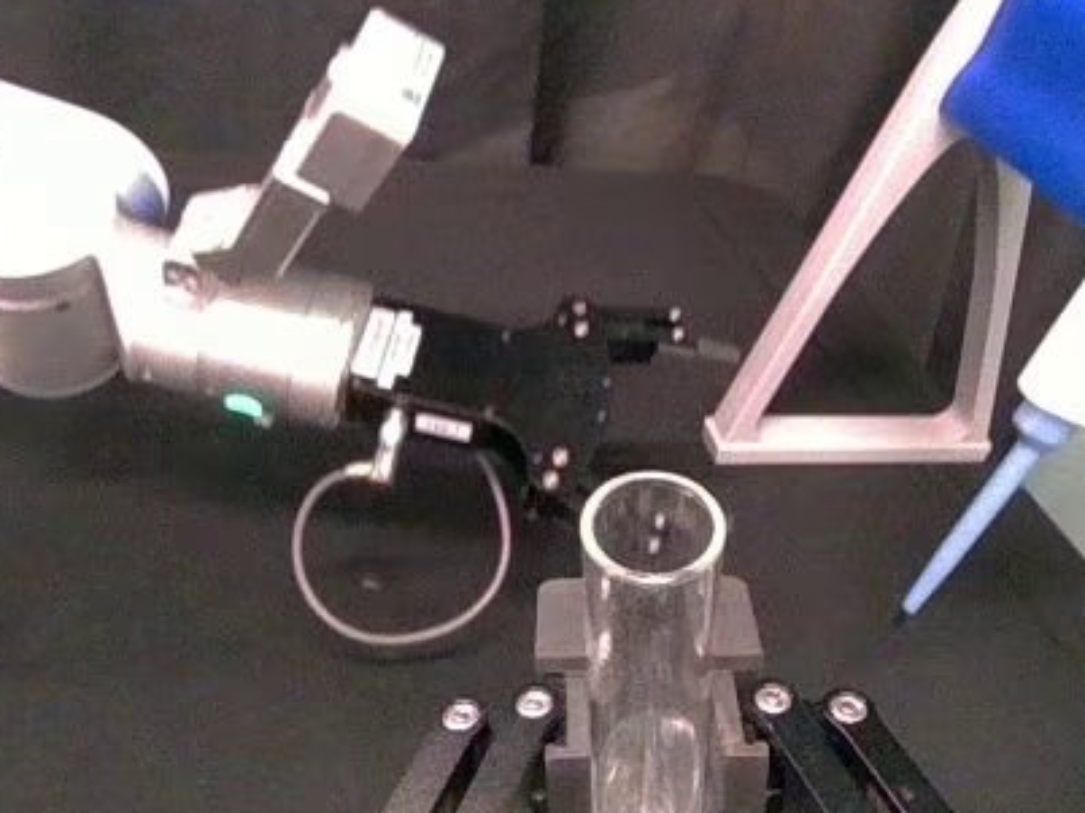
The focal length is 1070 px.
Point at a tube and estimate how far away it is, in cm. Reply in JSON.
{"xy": [651, 525], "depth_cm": 14.1}
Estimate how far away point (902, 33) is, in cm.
83.6
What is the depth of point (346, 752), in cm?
38.5
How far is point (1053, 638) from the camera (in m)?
0.495
